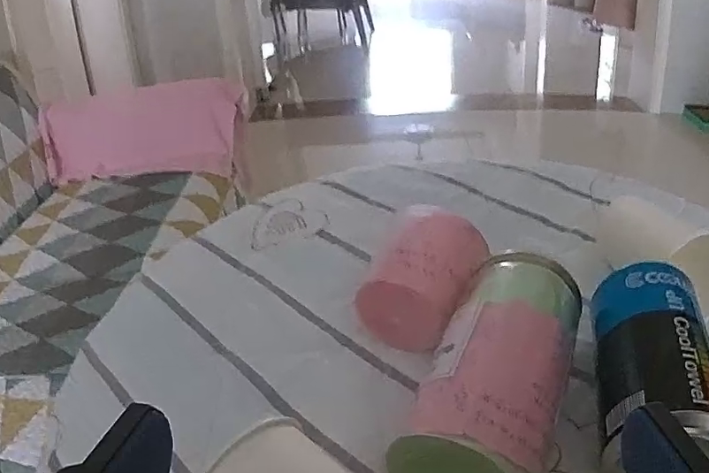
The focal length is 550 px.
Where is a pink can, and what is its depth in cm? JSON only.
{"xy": [419, 279], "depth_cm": 28.8}
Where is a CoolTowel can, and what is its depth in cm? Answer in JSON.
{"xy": [658, 368], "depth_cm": 21.0}
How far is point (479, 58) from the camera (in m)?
3.443
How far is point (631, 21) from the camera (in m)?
2.635
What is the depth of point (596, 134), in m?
2.401
